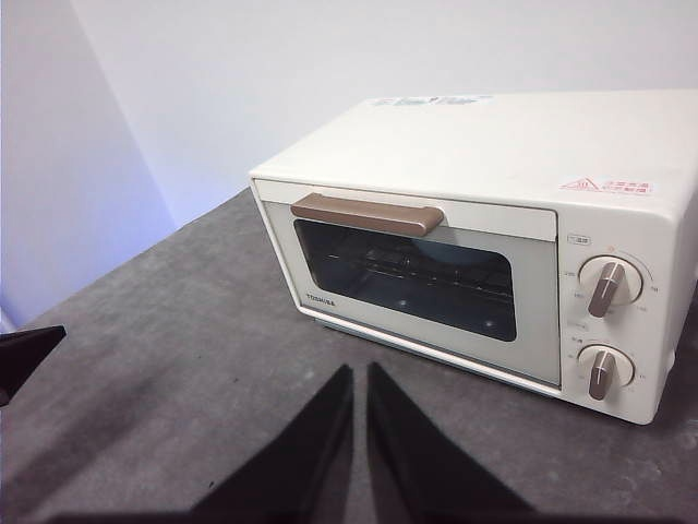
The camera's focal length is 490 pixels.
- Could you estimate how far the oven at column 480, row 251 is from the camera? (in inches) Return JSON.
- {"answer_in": 14.1}
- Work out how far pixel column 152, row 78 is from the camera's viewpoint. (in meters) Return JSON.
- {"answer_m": 1.079}
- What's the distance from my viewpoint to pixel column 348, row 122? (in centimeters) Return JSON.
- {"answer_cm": 52.6}
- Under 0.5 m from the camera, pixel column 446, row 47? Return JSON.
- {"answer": false}
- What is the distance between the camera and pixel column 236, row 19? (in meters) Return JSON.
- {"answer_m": 0.868}
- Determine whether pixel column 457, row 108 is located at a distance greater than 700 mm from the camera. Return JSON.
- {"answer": false}
